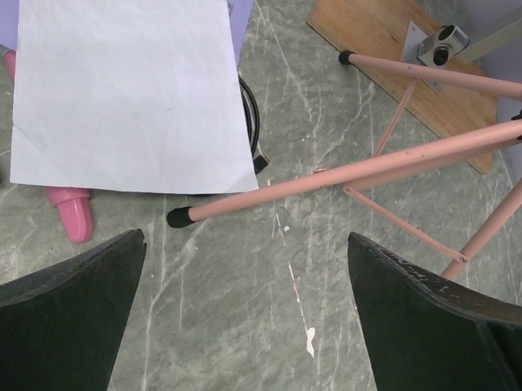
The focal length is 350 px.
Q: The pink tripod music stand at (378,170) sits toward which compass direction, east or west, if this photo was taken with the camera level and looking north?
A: East.
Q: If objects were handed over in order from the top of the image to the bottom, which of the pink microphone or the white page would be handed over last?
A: The pink microphone.
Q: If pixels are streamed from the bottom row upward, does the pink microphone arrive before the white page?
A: Yes.
